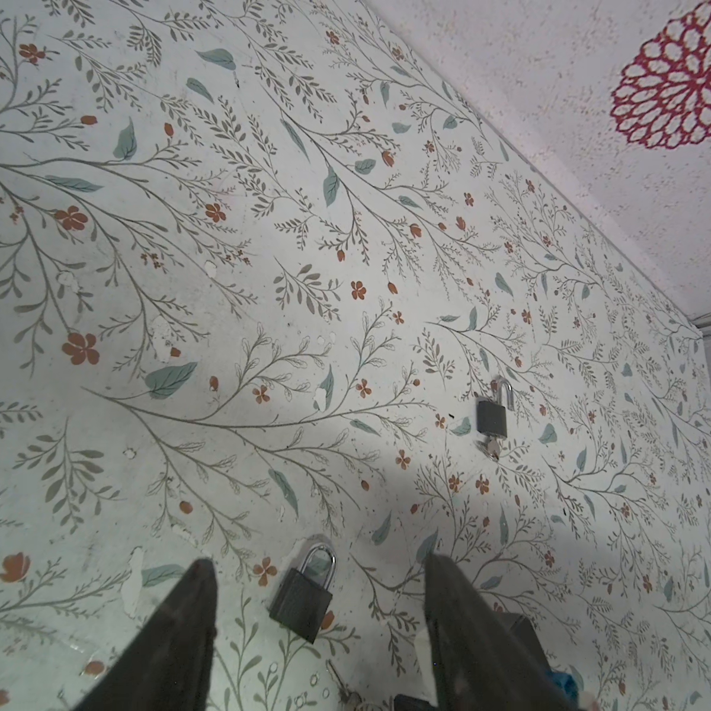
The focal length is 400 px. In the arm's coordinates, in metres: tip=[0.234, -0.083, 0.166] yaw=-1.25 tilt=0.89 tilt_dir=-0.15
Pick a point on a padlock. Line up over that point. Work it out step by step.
Padlock: pixel (302, 601)
Going straight down, the gripper lands at: (182, 524)
Gap right in the picture ≈ 0.072 m
Gap up in the picture ≈ -0.043 m
Picture right, in the arm's axes = (cos(yaw), sin(yaw)) = (cos(-1.25), sin(-1.25)) = (0.315, -0.949)
Picture up, in the arm's axes = (-sin(yaw), cos(yaw)) = (0.949, 0.315)
Move = gap right × picture right + gap up × picture up = 0.072 × (0.315, -0.949) + (-0.043) × (0.949, 0.315) = (-0.018, -0.082) m
New position = tip + move = (0.234, -0.083) + (-0.018, -0.082) = (0.216, -0.165) m
Length of the move = √((-0.018)² + (-0.082)²) = 0.084 m
Lined up before the move (within 0.02 m)? 0.084 ≥ 0.02, so no
